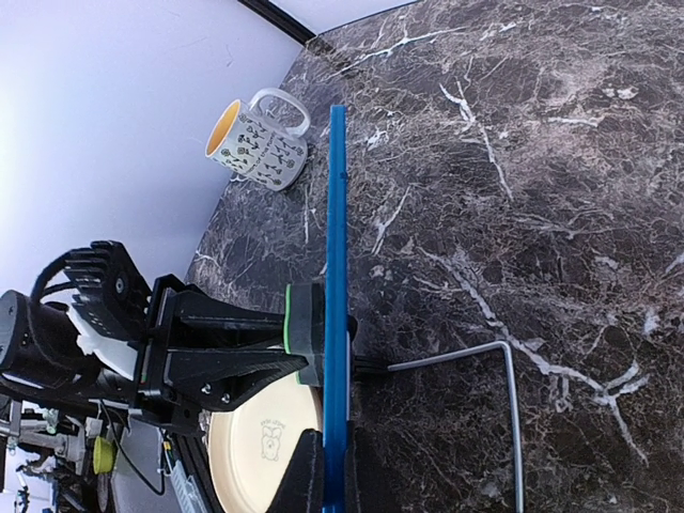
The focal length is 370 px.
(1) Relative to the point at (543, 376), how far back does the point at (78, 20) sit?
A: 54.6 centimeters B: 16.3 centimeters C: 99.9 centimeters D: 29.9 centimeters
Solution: D
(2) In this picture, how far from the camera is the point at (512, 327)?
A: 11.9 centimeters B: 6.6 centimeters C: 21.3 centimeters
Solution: C
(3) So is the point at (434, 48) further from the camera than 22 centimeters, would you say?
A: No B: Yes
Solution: B
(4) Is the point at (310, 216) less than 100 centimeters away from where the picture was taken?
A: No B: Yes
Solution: B
